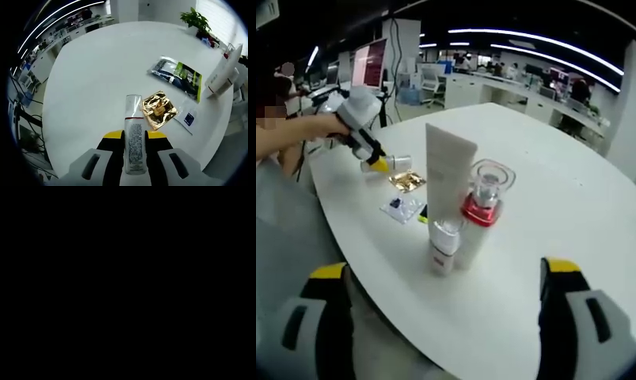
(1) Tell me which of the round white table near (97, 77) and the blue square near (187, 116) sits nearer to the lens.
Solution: The blue square
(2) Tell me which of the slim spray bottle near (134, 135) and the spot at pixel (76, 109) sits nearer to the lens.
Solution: The slim spray bottle near (134, 135)
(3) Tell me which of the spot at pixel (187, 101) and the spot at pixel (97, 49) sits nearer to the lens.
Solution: The spot at pixel (187, 101)
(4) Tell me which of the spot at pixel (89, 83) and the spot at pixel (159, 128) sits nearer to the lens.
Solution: The spot at pixel (159, 128)
